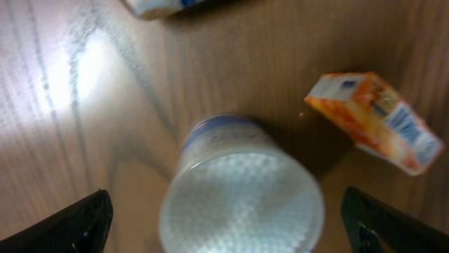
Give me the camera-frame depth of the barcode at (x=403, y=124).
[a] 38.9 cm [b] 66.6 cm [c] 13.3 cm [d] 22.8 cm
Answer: c
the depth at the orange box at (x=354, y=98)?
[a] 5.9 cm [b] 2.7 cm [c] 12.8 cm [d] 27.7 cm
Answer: c
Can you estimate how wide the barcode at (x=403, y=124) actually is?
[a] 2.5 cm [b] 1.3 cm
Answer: b
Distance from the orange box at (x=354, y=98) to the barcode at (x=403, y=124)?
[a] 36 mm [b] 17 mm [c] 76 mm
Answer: a
